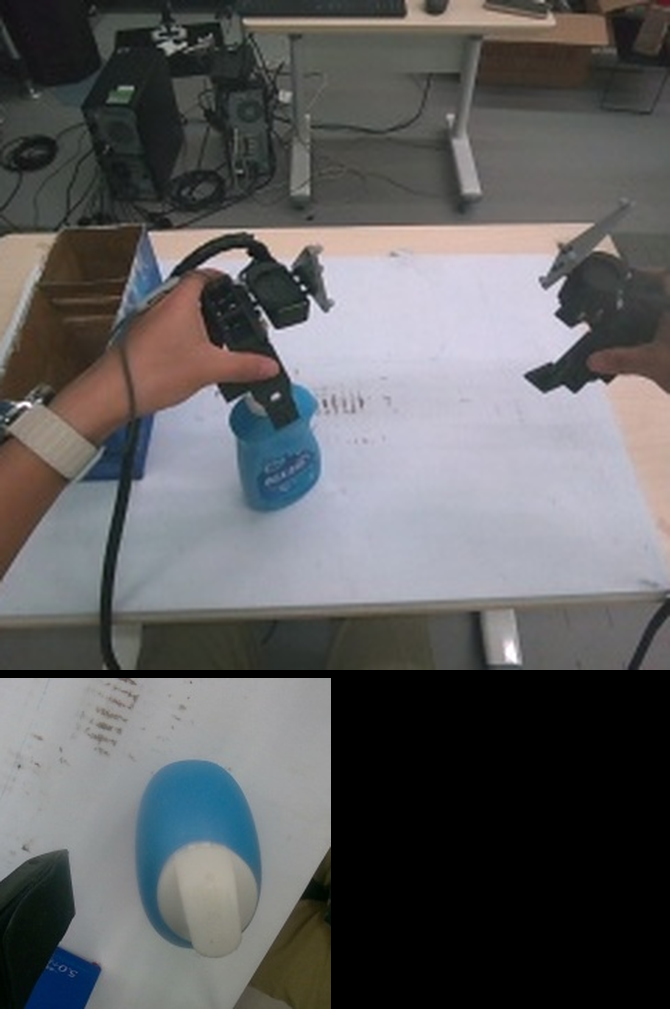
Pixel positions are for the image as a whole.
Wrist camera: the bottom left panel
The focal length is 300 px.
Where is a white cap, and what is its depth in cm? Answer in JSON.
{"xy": [209, 900], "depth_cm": 8.8}
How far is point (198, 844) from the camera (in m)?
0.100
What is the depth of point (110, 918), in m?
0.293
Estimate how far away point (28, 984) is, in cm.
7.2
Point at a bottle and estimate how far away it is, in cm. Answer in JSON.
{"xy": [195, 816], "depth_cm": 10.8}
